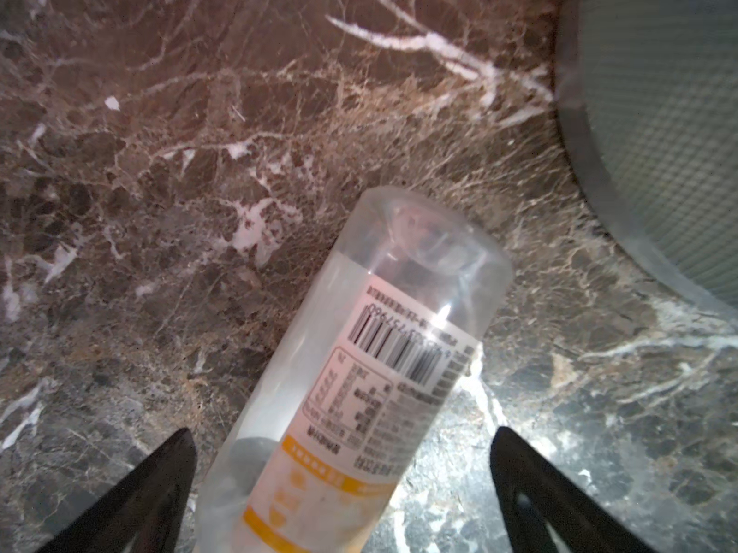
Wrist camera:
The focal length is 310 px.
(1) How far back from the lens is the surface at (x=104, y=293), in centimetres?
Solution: 13.3 cm.
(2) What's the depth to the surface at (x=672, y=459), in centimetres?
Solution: 15.6 cm, roughly.
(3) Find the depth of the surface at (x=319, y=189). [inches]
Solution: 5.4 in.
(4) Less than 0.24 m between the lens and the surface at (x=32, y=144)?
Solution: yes
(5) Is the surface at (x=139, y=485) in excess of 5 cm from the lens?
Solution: yes
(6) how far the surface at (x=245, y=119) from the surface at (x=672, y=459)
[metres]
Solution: Looks like 0.240 m.
